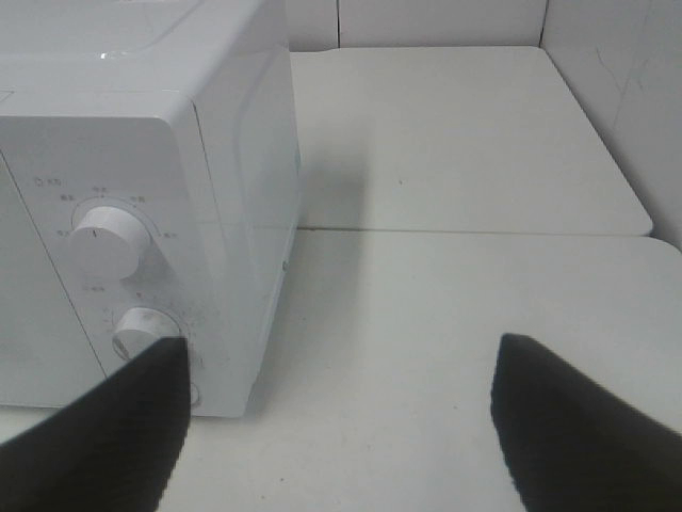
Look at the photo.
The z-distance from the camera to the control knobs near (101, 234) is 0.27m.
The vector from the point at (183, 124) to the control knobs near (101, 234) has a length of 0.07m.
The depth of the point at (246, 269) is 0.39m.
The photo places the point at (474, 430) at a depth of 0.40m.
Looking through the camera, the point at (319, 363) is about 0.45m away.
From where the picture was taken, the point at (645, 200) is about 0.62m away.
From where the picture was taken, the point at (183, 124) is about 0.27m away.
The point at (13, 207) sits 0.29m from the camera.
